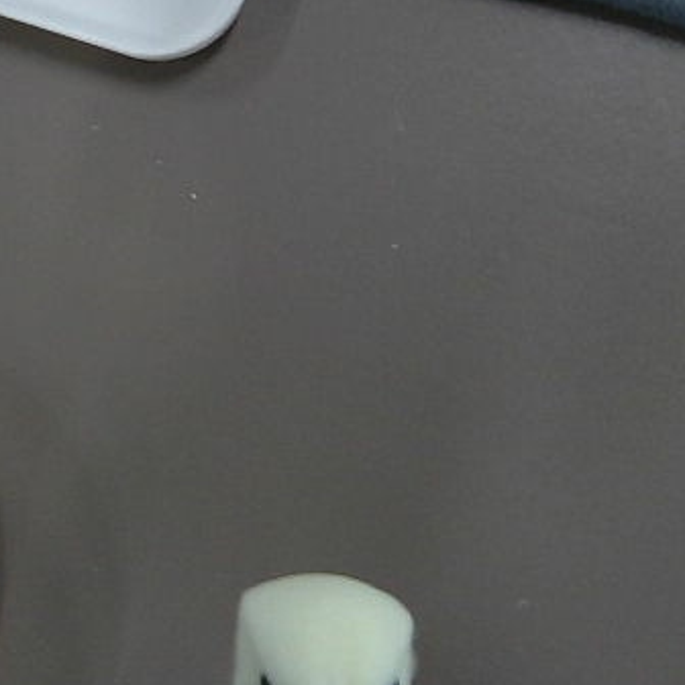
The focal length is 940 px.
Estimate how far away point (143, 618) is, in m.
0.324
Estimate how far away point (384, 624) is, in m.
0.164
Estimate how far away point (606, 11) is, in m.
0.331
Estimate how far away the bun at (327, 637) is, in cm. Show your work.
True size ≈ 3.1 cm
Edges: (235, 637), (412, 637)
Apparent size = 412 - 235 = 177 px
Distance = focal length × true size / apparent size = 940 × 3.1 / 177 = 16.5 cm
